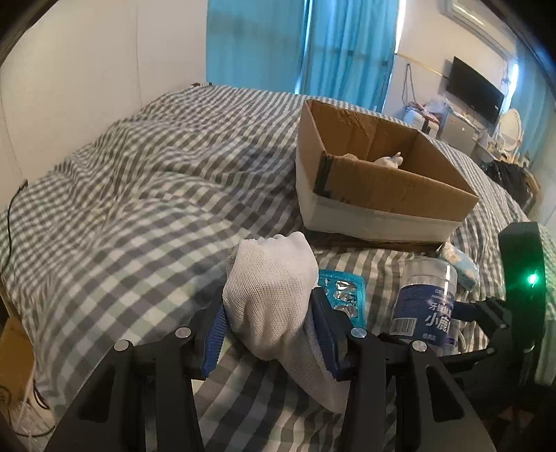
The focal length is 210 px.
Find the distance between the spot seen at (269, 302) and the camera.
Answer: 3.7 inches
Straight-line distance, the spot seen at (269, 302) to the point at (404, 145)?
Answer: 13.8 inches
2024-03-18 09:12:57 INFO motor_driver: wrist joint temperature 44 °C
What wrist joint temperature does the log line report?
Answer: 44 °C
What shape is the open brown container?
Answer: Rectangular box
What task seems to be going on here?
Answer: Picking up or moving a white cloth
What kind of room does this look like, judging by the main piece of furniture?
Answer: It looks like a bedroom with a large bed in it.
